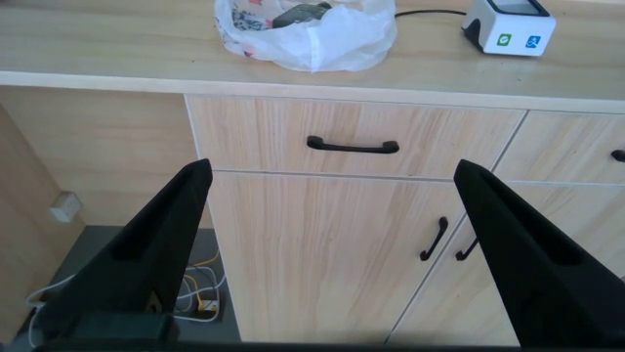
The distance from the camera to point (49, 195) is 113.8cm.
The distance from the camera to point (20, 234) is 105.1cm.
The distance from the camera to point (589, 188) is 53.9cm.
The distance from the camera to point (446, 301) is 81.2cm.
